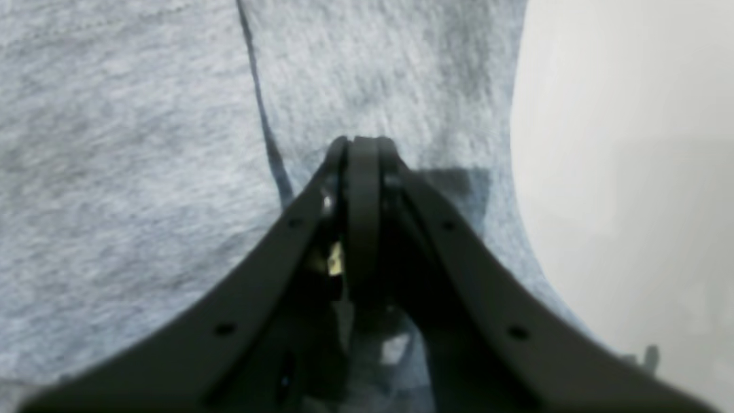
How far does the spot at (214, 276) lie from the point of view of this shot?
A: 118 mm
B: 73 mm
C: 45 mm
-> A
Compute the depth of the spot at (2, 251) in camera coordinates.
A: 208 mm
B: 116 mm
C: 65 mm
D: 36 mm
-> B
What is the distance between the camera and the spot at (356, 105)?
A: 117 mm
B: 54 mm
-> A
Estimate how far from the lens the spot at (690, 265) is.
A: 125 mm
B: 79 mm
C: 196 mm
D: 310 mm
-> A
